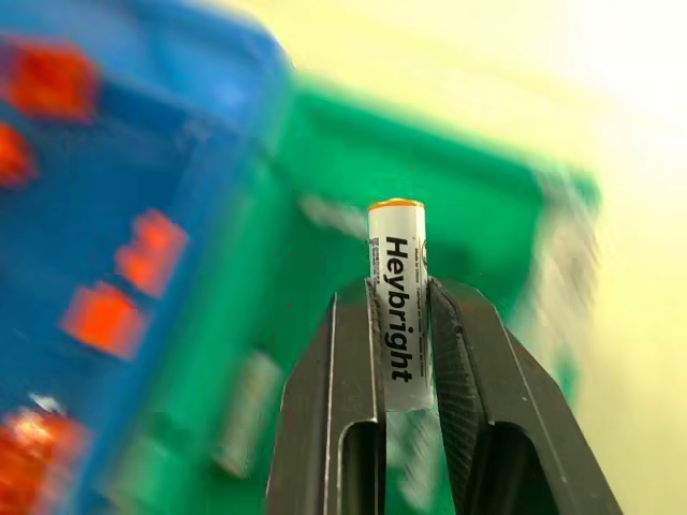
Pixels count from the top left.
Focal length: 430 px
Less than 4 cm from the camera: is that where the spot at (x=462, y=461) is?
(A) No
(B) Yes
A
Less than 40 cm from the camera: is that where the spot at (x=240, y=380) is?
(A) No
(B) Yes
B
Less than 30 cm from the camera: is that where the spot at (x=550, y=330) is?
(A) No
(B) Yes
B
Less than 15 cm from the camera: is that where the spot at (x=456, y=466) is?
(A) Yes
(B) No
A
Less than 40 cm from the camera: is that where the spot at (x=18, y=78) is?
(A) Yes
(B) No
A
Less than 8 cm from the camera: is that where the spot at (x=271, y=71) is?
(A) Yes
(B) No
B
